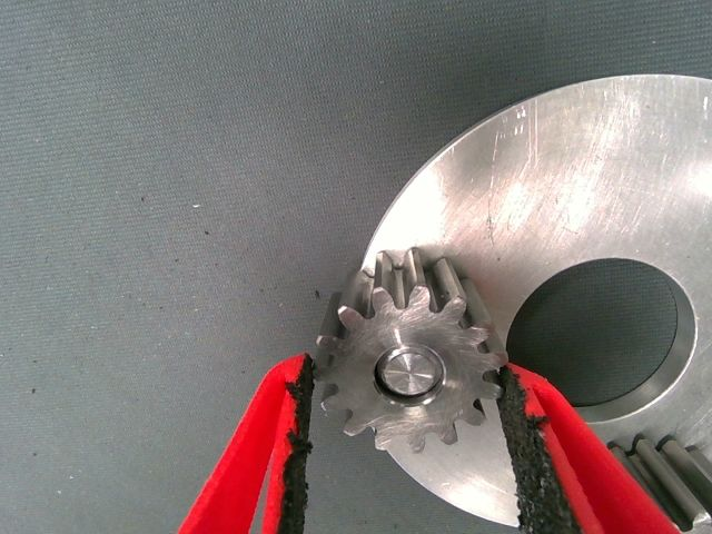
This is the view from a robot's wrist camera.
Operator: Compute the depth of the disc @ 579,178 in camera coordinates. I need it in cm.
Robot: It's 10.1 cm away.
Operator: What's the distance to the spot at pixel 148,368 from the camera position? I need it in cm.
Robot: Looks like 13.4 cm.
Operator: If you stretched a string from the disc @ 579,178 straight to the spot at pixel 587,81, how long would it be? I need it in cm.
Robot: 2.1 cm
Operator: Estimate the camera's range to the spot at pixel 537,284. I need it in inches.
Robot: I'd say 4.3 in.
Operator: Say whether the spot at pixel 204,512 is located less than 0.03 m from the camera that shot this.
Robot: no
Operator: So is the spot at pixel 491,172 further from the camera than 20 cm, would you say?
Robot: no
